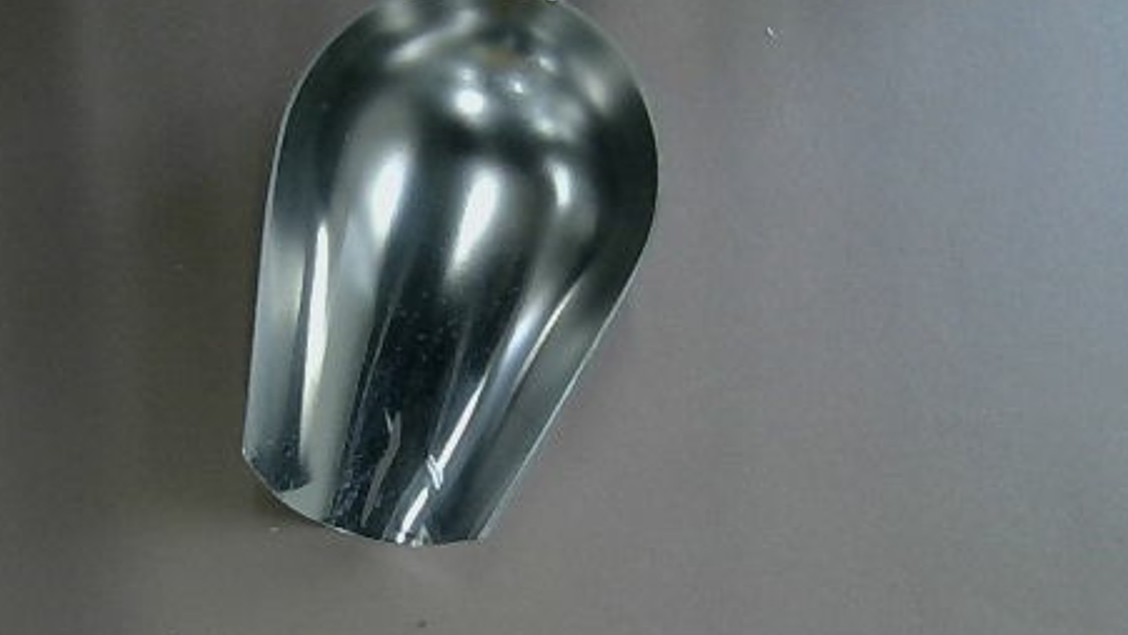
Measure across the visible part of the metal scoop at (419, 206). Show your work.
Physical size ≈ 9.7 cm
Edge pixels: (269, 189), (649, 234)
Size in the image = √((649 - 269)² + (234 - 189)²) = 383 px
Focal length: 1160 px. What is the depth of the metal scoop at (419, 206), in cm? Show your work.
Distance = focal length · physical size / size in the image = 1160 · 9.7 / 383 = 29.4 cm
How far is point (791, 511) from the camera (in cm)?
34.1
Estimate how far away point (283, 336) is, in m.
0.30
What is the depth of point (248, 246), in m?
0.32
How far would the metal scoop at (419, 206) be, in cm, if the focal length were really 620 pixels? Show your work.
Distance = focal length · physical size / size in the image = 620 · 9.7 / 383 = 15.7 cm
